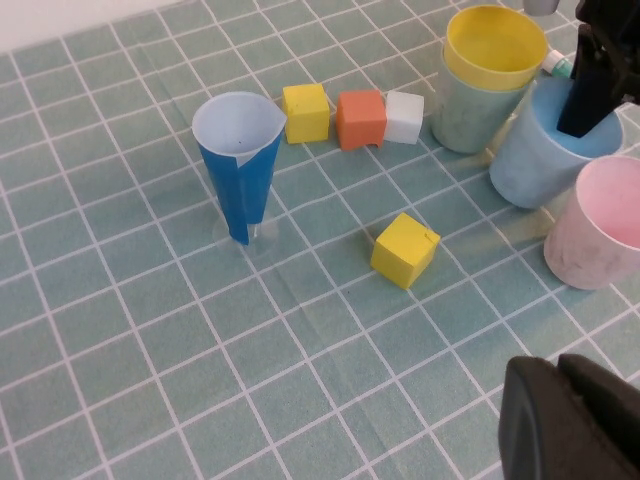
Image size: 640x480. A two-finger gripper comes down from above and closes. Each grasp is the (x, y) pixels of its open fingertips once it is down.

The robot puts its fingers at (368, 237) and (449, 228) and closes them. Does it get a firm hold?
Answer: No

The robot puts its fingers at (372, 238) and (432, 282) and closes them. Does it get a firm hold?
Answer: Yes

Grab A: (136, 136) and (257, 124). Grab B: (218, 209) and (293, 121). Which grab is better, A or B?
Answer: B

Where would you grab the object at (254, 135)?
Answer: [[180, 157], [302, 149]]

